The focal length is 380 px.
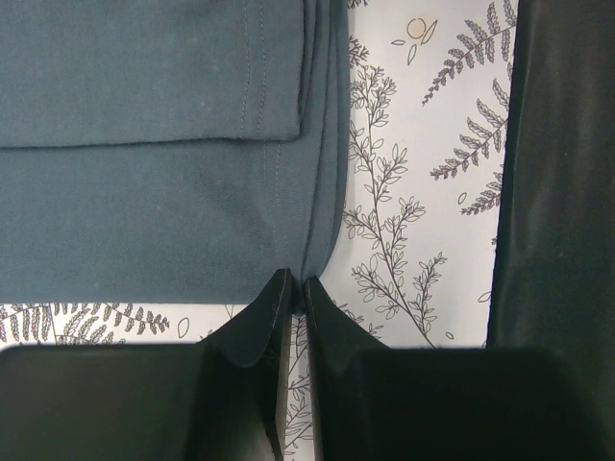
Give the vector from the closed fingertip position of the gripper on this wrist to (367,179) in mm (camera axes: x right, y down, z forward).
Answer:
(28, -40, 1)

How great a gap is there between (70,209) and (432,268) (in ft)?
0.489

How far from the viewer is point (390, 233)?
0.154 metres

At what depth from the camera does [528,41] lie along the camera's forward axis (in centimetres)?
14.4

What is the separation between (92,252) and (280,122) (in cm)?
9.1

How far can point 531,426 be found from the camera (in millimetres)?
29

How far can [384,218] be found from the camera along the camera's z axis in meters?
0.153

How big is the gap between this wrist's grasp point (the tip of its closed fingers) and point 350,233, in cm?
2.9

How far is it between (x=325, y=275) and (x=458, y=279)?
0.056m

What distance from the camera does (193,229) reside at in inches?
5.87

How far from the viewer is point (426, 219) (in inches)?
6.03

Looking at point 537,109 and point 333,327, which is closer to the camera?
point 333,327

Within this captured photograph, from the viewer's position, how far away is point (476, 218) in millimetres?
153

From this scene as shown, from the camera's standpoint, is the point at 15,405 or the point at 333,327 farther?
the point at 333,327

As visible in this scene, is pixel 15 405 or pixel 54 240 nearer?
pixel 15 405

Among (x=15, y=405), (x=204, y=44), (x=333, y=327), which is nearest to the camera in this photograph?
(x=15, y=405)

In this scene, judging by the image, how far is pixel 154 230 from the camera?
15.0 cm

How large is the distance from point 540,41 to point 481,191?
61 millimetres

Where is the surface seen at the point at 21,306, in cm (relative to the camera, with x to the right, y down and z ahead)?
(-11.7, 3.1, 15.6)

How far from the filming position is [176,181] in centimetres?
14.7

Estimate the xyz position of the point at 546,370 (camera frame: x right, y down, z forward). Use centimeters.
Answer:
(2.1, 1.1, 3.1)

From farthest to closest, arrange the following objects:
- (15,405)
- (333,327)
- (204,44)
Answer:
(204,44), (333,327), (15,405)

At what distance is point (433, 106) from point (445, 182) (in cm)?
3.1

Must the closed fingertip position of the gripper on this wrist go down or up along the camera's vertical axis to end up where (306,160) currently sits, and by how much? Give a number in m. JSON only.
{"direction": "up", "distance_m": 0.046}

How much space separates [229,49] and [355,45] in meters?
0.048

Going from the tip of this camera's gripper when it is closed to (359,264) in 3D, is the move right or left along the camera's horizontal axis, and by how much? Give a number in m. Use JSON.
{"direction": "right", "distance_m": 0.026}

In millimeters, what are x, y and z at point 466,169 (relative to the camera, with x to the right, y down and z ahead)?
(67, -26, 151)
